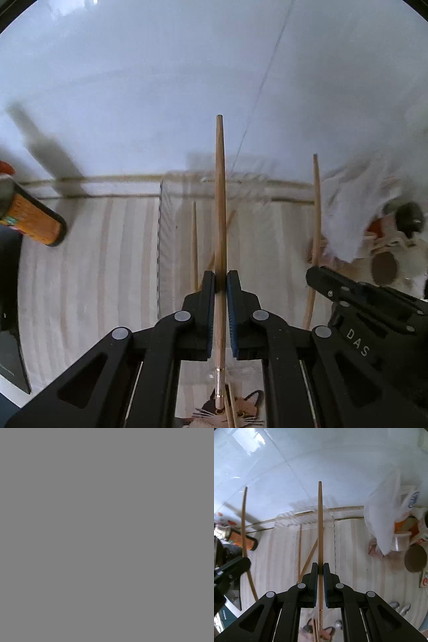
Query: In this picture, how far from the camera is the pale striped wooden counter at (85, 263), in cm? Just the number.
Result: 28.6
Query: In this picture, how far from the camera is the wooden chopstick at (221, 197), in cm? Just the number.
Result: 13.8
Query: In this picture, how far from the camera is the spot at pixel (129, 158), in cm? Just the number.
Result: 26.1
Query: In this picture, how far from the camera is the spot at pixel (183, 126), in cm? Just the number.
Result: 21.3
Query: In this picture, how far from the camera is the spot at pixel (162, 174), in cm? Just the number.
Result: 30.5
